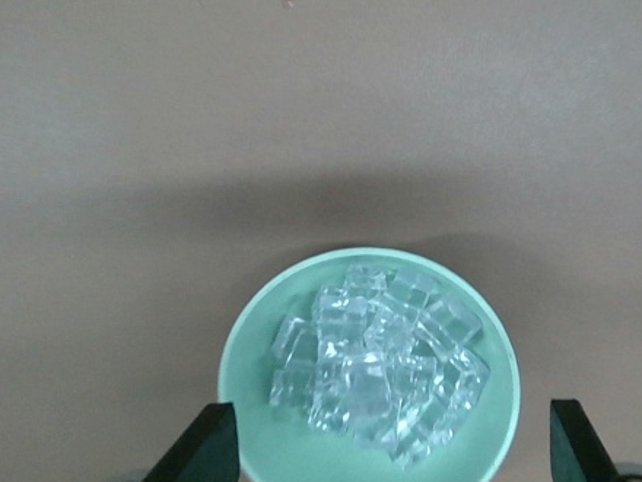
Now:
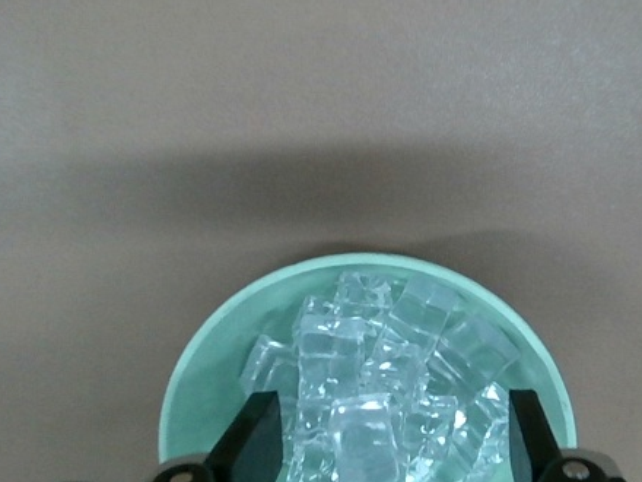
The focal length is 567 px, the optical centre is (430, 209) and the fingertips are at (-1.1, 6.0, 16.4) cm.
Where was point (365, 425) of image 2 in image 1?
[367, 373]
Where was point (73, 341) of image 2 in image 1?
[141, 324]
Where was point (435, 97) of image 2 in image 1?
[418, 133]
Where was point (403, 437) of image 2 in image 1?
[395, 386]
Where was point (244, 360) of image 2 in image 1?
[275, 332]
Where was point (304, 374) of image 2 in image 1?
[322, 339]
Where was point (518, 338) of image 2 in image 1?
[479, 310]
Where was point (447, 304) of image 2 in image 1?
[427, 288]
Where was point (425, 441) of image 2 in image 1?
[412, 390]
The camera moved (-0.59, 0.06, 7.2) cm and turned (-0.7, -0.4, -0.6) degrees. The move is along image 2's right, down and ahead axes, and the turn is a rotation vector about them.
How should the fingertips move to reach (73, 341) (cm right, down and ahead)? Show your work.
Same point in image 1: (141, 324)
Lens distortion: small
Without the rotation = (141, 324) rotated by (0.7, 0.4, 0.6) degrees = (145, 313)
Parallax in x = 145 − 73 = 72 px
Pixels from centre = 145 − 430 = -285 px
Depth = (focal length × move right − pixels from centre × move ahead) / parallax = (567 × (-0.59) − (-285) × 7.2) / 72 = (-334.53 − (-2052)) / 72 = 1717.47 / 72 = 23.9 cm
Right of the camera ≈ -15.3 cm
Down from the camera ≈ 5.6 cm
Offset = (right, down, depth) − fingertips = (-15.3, 5.6, 23.9) − (-1.1, 6.0, 16.4) = (-14.2, -0.4, 7.5) cm
Between the fingers? no
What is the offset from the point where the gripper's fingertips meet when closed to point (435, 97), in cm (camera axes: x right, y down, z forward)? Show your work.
Same point in image 1: (418, 133)
Lens distortion: small
Without the rotation = (418, 133) rotated by (0.7, 0.4, 0.6) degrees = (423, 126)
Parallax in y = 126 − 97 = 29 px
Pixels from centre = 126 − 209 = -83 px
Depth = (focal length × move down − pixels from centre × move ahead) / parallax = (567 × 0.06 − (-83) × 7.2) / 29 = (34.02 − (-597.6)) / 29 = 631.62 / 29 = 21.8 cm
Right of the camera = (x − centre x) × depth / focal length = (435 − 430) × 21.8 / 567 = 0.2 cm
Down from the camera = (y − centre y) × depth / focal length = (97 − 209) × 21.8 / 567 = -4.3 cm
Offset = (right, down, depth) − fingertips = (0.2, -4.3, 21.8) − (-1.1, 6.0, 16.4) = (1.3, -10.3, 5.4) cm
Between the fingers? no
